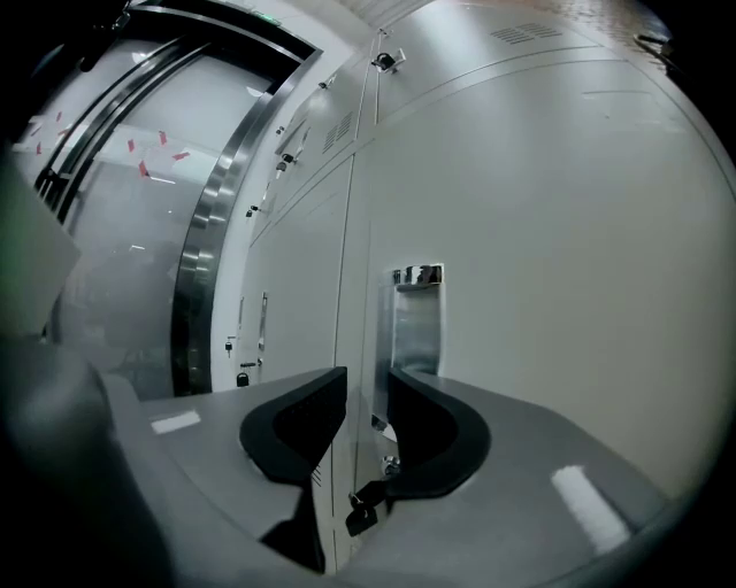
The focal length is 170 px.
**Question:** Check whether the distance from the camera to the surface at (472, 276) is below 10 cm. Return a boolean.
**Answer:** true

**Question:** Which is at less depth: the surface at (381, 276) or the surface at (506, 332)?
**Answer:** the surface at (506, 332)

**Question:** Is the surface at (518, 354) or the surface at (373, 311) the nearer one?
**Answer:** the surface at (518, 354)

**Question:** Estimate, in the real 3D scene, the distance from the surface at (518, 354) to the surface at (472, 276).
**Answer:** about 4.4 cm

